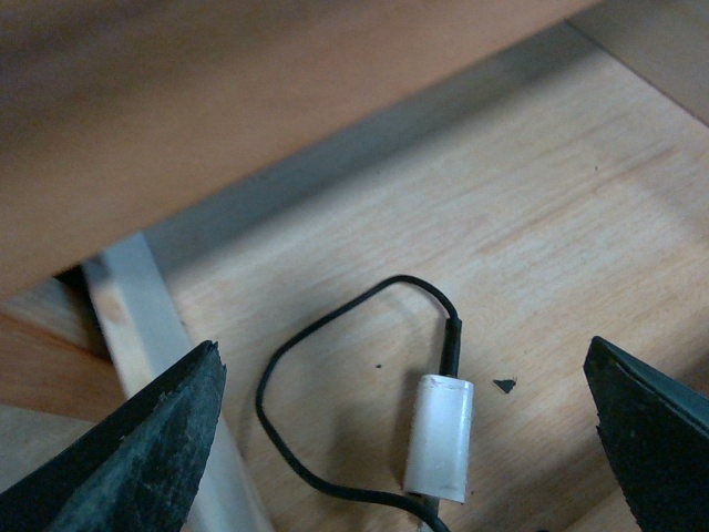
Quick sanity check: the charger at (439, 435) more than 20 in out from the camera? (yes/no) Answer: No
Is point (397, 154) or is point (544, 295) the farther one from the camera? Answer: Point (397, 154)
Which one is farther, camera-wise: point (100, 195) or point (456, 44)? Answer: Point (456, 44)
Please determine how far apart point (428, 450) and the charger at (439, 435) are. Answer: 0.3 in
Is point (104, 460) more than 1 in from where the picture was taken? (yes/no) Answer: Yes
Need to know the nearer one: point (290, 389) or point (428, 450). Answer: Point (428, 450)
